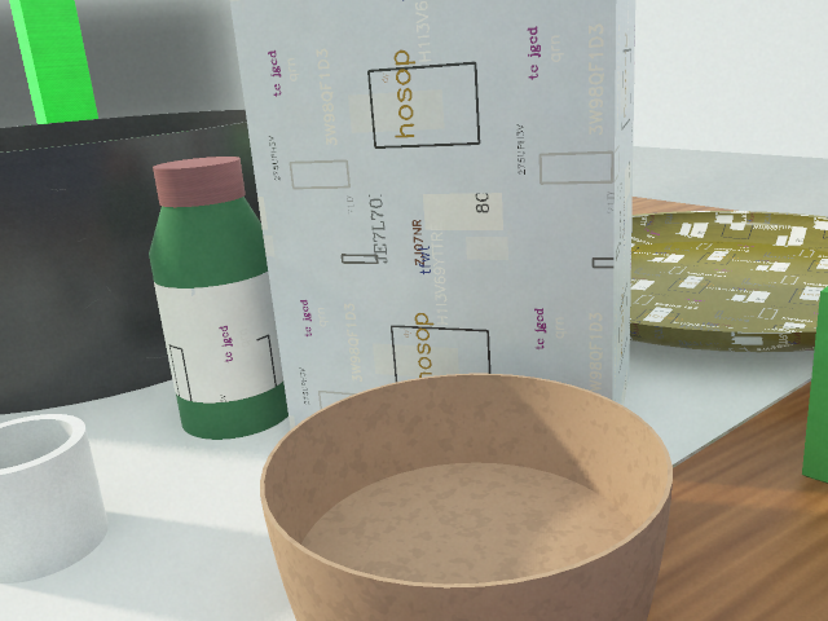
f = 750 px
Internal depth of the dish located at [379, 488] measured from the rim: 2.8 centimetres
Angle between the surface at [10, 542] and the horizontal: 90 deg
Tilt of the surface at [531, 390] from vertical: 2 deg
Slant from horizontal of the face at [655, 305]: 0 deg
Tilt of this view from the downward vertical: 72 deg
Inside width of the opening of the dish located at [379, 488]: 9.5 centimetres
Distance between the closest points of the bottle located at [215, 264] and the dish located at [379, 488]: 6.6 centimetres
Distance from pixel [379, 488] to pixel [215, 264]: 9.5 centimetres
